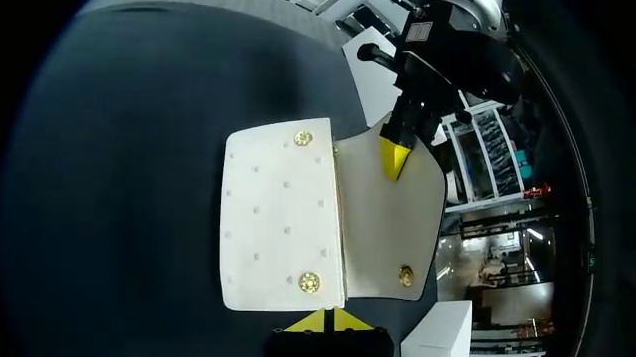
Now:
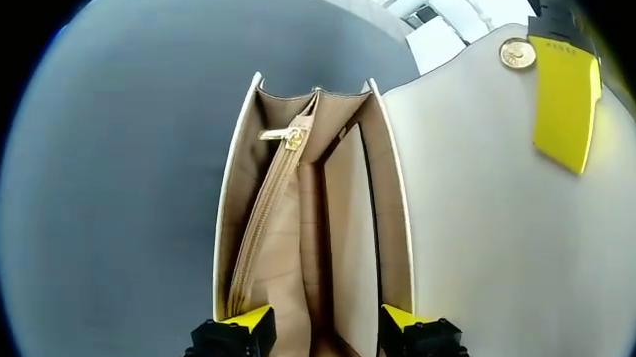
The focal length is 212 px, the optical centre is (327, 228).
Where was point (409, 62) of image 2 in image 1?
[345, 71]
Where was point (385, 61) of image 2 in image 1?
[325, 75]
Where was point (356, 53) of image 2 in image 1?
[302, 73]
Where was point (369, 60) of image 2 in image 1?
[313, 77]
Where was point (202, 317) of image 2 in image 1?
hidden
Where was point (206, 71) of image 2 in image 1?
[198, 100]
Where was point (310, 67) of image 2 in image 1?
[271, 91]
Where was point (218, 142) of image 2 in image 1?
[218, 155]
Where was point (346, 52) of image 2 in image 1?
[295, 73]
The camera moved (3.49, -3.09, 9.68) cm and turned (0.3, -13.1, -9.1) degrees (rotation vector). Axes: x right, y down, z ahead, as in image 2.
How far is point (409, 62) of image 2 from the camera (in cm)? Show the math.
Same point in image 1: (345, 71)
Lens distortion: too large to triangulate
Depth by eye: about 37.5 cm
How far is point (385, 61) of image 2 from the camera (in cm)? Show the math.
Same point in image 1: (325, 75)
Lens distortion: too large to triangulate
Depth by eye: about 31.9 cm
